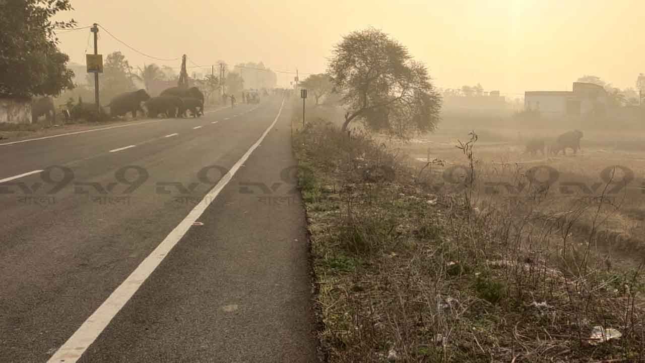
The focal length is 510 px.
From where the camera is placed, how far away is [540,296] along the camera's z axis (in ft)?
14.2

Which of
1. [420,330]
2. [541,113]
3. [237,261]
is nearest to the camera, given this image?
[420,330]

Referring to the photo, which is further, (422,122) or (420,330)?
(422,122)

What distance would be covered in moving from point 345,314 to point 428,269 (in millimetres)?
1372

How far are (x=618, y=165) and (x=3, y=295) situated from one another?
36.4 meters

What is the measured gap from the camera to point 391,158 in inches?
639

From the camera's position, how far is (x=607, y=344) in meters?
3.44

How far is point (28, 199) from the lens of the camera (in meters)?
7.45

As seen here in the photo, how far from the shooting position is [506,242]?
5.85 metres

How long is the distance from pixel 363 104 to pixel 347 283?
2737 centimetres

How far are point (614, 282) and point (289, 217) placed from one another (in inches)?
163

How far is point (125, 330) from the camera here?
11.3ft

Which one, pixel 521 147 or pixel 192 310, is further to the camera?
pixel 521 147

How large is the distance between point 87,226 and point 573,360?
212 inches

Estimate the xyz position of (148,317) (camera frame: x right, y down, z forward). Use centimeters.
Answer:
(-127, 99, 370)

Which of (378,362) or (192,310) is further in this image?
(192,310)

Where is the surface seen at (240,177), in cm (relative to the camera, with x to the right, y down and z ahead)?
(-175, -9, 1082)

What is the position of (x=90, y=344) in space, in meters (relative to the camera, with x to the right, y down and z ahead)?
(-1.48, 1.04, 3.23)

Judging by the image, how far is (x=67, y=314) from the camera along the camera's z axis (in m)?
3.68

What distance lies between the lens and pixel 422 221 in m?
7.07

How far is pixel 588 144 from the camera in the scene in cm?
5212

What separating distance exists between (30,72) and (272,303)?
24.8m

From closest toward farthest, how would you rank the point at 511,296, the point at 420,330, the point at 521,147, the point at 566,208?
the point at 420,330, the point at 511,296, the point at 566,208, the point at 521,147
